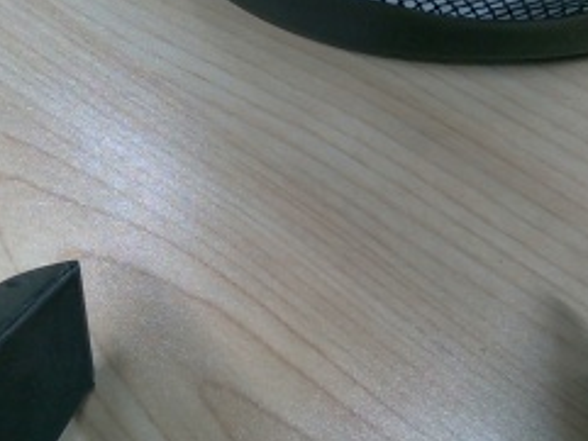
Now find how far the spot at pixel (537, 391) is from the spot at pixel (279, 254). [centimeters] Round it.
Looks like 5 centimeters.

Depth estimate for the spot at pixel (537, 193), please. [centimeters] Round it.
Approximately 11 centimeters.

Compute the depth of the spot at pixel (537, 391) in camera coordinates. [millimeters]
About 92 millimeters from the camera.

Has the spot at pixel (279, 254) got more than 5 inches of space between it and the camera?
no

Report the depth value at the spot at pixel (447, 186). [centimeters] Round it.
Looks like 11 centimeters.

